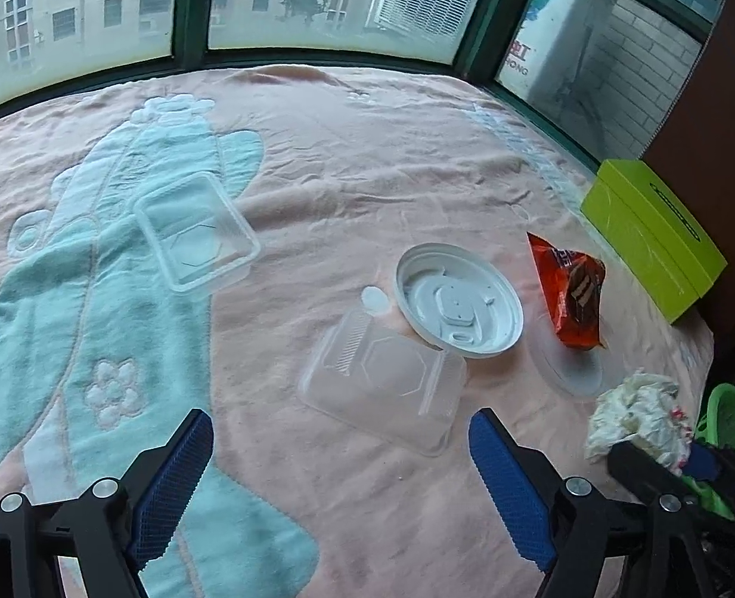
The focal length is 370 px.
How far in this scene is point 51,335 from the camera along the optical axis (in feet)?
0.520

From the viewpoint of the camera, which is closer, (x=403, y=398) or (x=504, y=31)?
(x=403, y=398)

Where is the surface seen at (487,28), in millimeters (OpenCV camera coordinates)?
(282, -605, 626)

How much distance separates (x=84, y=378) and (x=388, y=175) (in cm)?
30.1

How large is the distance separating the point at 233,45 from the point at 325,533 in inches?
25.40

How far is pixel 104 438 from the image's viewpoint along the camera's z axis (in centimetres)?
13.9

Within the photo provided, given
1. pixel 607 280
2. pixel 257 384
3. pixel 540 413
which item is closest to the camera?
pixel 257 384

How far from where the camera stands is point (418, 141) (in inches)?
16.28

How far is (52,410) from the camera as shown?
0.135m

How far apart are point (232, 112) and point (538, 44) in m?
0.924

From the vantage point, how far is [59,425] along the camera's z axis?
13.3 cm

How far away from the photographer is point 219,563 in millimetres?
122

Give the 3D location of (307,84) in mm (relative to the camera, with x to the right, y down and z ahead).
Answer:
(-79, -307, 456)

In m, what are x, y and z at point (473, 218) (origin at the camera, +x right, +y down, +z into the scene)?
(0.101, -0.077, 0.336)

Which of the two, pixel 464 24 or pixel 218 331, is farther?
pixel 464 24

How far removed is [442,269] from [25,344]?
29.5cm

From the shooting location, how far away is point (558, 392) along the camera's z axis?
0.233 metres

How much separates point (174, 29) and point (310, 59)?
242 mm

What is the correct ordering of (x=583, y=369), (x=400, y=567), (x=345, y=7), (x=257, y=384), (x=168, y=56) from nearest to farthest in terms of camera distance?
(x=400, y=567), (x=257, y=384), (x=583, y=369), (x=168, y=56), (x=345, y=7)

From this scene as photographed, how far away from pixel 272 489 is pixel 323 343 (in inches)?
3.47

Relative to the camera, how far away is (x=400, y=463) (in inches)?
6.94

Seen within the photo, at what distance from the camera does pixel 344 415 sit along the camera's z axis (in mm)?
185
